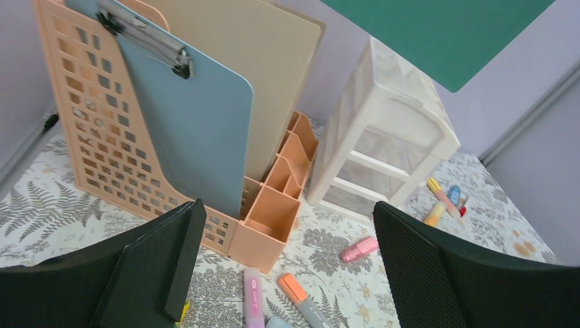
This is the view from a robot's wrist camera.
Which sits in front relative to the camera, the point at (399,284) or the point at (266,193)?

point at (399,284)

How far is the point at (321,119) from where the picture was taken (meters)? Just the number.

0.818

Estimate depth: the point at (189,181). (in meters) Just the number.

0.373

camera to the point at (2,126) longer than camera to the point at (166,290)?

yes

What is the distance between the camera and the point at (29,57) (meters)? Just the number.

0.488

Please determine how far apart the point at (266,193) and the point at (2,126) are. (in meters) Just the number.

0.423

